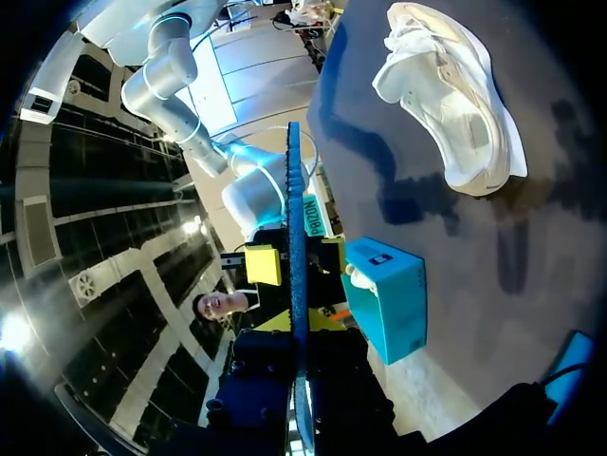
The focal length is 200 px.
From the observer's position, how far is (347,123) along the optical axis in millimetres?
557

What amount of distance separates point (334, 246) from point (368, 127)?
409 millimetres

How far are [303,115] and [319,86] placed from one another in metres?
1.536

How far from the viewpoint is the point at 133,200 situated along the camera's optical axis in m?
3.572

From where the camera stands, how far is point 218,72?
1284 mm

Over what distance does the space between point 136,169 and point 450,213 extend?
598.5 cm

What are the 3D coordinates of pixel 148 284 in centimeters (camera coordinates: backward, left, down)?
(-354.8, 356.4, 120.5)

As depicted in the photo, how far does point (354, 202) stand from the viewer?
2.530 ft

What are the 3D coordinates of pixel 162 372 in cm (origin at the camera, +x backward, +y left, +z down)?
(-284.2, 313.3, 315.5)

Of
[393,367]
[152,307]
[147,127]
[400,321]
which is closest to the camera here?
[400,321]

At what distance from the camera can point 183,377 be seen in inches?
131.72

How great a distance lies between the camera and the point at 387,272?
16.90 inches

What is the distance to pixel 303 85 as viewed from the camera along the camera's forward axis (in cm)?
188.2

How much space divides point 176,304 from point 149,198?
9.509 ft

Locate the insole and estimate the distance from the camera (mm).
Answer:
[296,238], 89 mm

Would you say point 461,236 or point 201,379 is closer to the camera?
point 461,236

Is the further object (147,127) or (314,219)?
(147,127)

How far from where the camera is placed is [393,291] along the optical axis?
412mm
